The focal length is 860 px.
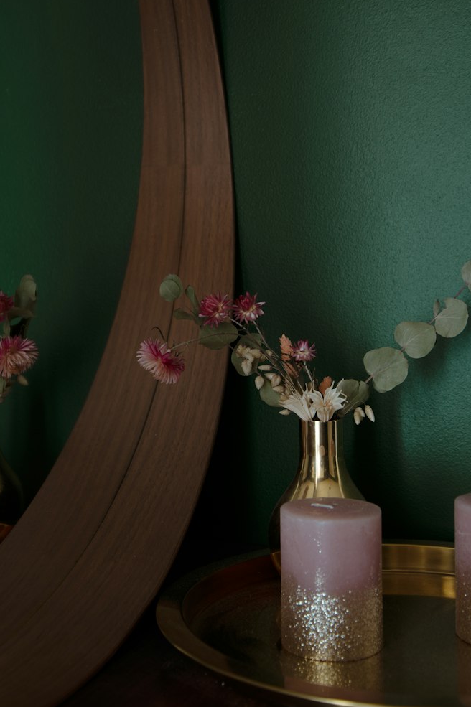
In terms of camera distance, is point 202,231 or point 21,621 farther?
point 202,231

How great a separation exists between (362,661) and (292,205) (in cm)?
46

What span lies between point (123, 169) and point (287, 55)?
23 centimetres

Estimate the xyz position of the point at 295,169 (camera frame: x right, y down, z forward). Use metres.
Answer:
(0.06, -0.20, 0.90)

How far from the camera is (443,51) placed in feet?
2.69

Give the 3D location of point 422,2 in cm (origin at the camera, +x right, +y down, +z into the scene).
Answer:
(18, -34, 82)

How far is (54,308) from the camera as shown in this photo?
106 centimetres

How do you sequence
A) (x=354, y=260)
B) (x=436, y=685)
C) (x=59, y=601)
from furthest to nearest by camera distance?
(x=354, y=260), (x=59, y=601), (x=436, y=685)

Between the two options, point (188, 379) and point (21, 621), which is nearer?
point (21, 621)

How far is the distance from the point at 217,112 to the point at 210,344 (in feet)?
0.92

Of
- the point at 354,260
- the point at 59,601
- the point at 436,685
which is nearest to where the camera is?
the point at 436,685

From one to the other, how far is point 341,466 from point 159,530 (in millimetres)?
180

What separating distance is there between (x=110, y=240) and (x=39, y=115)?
190 mm

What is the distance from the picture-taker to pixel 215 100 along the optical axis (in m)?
0.92

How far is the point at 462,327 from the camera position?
0.79 meters

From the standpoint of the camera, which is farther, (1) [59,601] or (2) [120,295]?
(2) [120,295]

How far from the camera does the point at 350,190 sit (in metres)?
0.88

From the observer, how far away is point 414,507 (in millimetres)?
874

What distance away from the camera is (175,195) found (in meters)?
0.93

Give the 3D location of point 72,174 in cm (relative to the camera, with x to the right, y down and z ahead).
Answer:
(-20, -22, 103)

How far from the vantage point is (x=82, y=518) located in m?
0.85

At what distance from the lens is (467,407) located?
0.84 m

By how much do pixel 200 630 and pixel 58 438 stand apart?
41 cm
